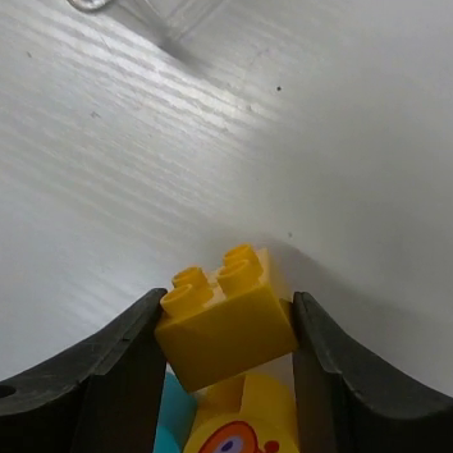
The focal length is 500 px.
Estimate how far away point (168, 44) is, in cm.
16.2
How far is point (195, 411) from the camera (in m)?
0.165
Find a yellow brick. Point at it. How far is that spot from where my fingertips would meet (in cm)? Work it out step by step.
Where the fingertips would meet: pixel (229, 302), depth ~ 14.9 cm
Yellow brick: pixel (220, 316), depth ~ 11.5 cm
Forward = object depth - fingertip depth = 11.5 - 14.9 = -3.4 cm
Right of the fingertips ~ -0.1 cm
Down from the fingertips ~ -0.1 cm
Straight-line distance = sqrt(forward**2 + right**2 + down**2) = sqrt((-3.4)**2 + (-0.1)**2 + (-0.1)**2) = 3.4 cm
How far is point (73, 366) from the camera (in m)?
0.089
